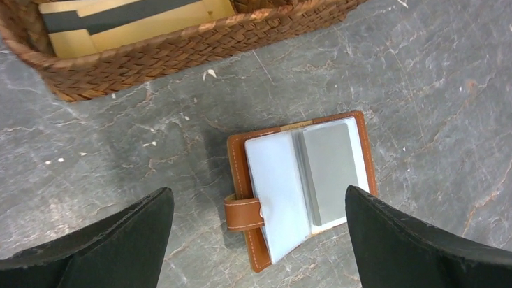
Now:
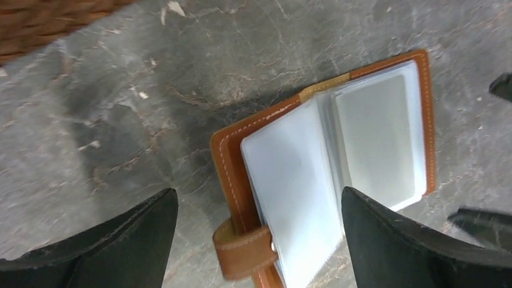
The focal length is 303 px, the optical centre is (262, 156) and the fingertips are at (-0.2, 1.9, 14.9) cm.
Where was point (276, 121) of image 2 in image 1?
[267, 137]
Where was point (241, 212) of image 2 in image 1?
[241, 188]
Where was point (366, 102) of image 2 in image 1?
[323, 137]
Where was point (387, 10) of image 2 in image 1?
[334, 86]
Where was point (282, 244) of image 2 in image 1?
[267, 214]
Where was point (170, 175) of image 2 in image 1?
[195, 170]
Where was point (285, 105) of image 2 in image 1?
[271, 131]
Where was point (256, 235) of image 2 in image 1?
[250, 201]
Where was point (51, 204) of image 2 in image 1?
[119, 178]
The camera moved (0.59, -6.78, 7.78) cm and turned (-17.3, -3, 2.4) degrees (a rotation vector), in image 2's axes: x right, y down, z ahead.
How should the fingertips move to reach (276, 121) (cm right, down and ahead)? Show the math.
Same point in image 1: (267, 137)
Lens distortion: small
Without the rotation = (267, 137) rotated by (17.3, 3, -2.4) degrees = (281, 40)
Parallax in y = 40 − 121 = -81 px
Pixels from centre = 40 − 156 = -116 px
Depth = (focal length × move down − pixels from centre × move ahead) / parallax = (303 × (-6.78) − (-116) × 7.78) / (-81) = (-2054.34 − (-902.48)) / (-81) = -1151.86 / (-81) = 14.2 cm
Right of the camera = (x − centre x) × depth / focal length = (276 − 262) × 14.2 / 303 = 0.7 cm
Down from the camera = (y − centre y) × depth / focal length = (121 − 156) × 14.2 / 303 = -1.6 cm
From the fingertips = (right, down, depth) − fingertips = (0.7, -1.6, 14.2) − (-0.2, 1.9, 14.9) = (0.9, -3.5, -0.7) cm
Would closing now pinch that exact spot? no
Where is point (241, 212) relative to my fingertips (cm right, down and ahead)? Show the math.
Same point in image 1: (241, 188)
Lens distortion: small
Without the rotation = (241, 188) rotated by (17.3, 3, -2.4) degrees = (256, 96)
Parallax in y = 96 − 212 = -116 px
Pixels from centre = 96 − 156 = -60 px
Depth = (focal length × move down − pixels from centre × move ahead) / parallax = (303 × (-6.78) − (-60) × 7.78) / (-116) = (-2054.34 − (-466.8)) / (-116) = -1587.54 / (-116) = 13.7 cm
Right of the camera = (x − centre x) × depth / focal length = (241 − 262) × 13.7 / 303 = -0.9 cm
Down from the camera = (y − centre y) × depth / focal length = (212 − 156) × 13.7 / 303 = 2.5 cm
From the fingertips = (right, down, depth) − fingertips = (-0.9, 2.5, 13.7) − (-0.2, 1.9, 14.9) = (-0.7, 0.6, -1.2) cm
Would closing now pinch that exact spot? yes
